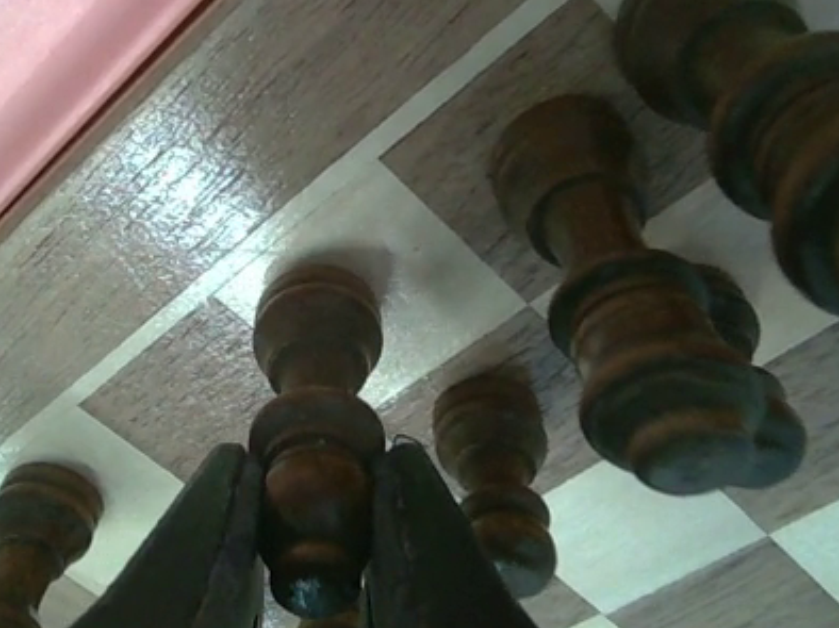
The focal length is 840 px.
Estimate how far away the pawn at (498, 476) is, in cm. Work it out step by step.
Real size ≈ 2.9 cm
Endpoints: (477, 377), (524, 596)
Apparent size = √((524 − 477)² + (596 − 377)²) = 224 px
Distance from the camera = focal length × real size ÷ apparent size = 840 × 2.9 ÷ 224 = 10.9 cm
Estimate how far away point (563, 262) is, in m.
0.086
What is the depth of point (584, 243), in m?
0.082
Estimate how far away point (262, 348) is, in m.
0.109
